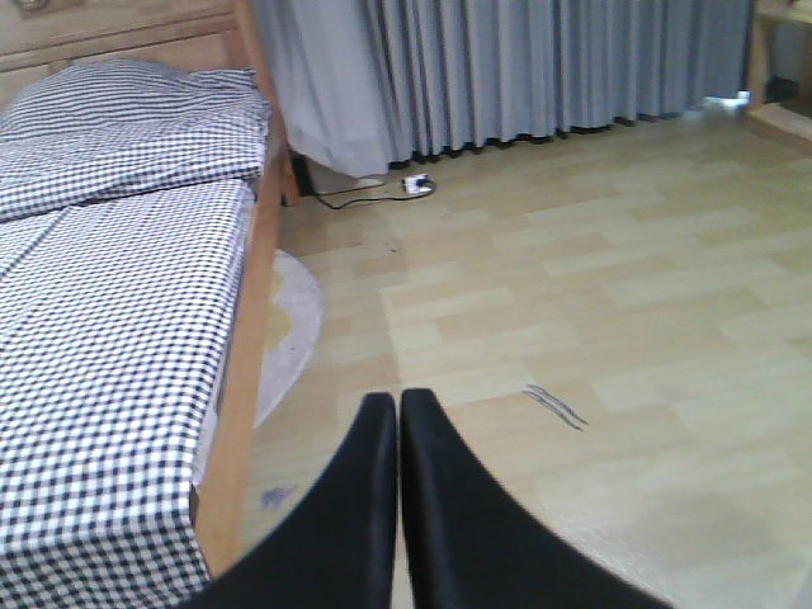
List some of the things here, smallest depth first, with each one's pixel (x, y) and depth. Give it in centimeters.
- checkered mattress: [116, 316], 110.2 cm
- round rug: [293, 325], 187.9 cm
- checkered pillow: [79, 98], 217.9 cm
- wooden bed: [187, 34], 238.6 cm
- gray curtain: [364, 85], 261.8 cm
- white power strip: [414, 184], 271.7 cm

